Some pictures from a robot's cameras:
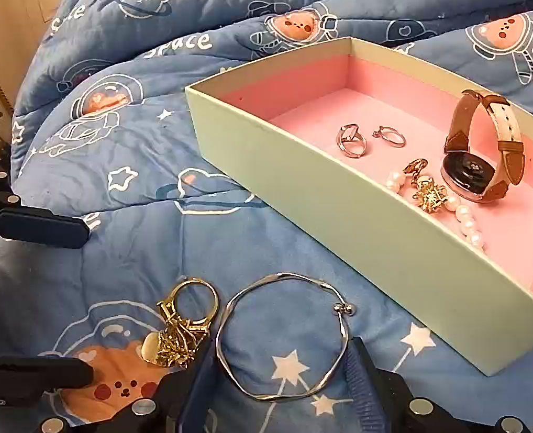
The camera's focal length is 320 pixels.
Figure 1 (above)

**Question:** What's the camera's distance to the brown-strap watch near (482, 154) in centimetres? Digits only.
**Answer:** 18.9

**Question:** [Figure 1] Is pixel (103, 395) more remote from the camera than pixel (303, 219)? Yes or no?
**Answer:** No

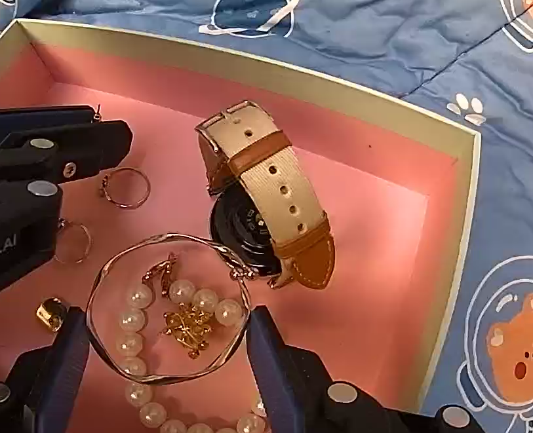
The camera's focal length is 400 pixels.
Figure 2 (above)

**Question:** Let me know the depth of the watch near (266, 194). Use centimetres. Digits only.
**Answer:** 10.5

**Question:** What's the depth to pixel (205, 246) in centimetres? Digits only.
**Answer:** 15.4

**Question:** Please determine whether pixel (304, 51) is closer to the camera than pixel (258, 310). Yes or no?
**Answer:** No

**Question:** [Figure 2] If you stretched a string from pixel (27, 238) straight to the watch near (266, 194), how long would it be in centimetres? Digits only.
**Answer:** 6.0

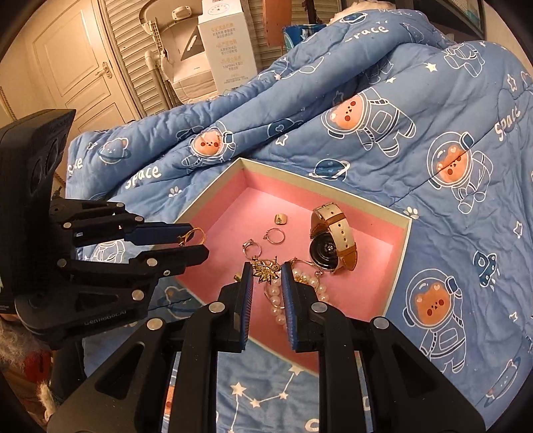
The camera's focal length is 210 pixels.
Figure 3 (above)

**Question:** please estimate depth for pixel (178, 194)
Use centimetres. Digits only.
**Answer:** 27.3

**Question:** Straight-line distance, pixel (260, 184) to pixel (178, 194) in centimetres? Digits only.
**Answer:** 11.9

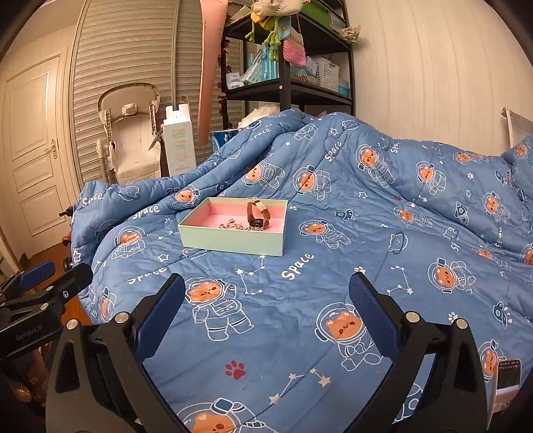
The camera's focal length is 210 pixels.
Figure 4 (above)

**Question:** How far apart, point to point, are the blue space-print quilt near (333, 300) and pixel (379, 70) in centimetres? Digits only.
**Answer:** 150.6

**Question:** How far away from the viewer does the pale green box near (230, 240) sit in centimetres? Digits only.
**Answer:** 35.7

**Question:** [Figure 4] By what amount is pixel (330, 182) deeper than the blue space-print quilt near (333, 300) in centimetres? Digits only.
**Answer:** 27.5

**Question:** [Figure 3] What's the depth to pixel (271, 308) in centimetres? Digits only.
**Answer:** 16.9

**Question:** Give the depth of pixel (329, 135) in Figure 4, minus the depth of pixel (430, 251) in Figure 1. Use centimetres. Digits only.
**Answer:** 43.5

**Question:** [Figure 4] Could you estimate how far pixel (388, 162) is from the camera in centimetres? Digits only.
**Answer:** 49.2

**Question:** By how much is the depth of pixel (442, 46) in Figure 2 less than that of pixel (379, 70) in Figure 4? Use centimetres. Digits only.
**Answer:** 81.7

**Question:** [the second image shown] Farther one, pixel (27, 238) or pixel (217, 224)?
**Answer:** pixel (217, 224)

